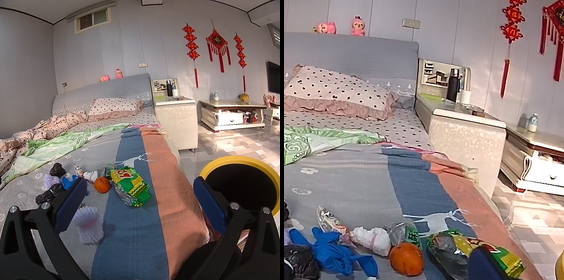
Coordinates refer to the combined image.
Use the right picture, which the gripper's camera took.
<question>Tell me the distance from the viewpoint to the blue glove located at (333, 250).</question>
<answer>about 1.2 ft</answer>
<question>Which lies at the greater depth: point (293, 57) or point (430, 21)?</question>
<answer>point (430, 21)</answer>
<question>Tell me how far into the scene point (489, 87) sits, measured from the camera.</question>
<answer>about 8.7 ft</answer>
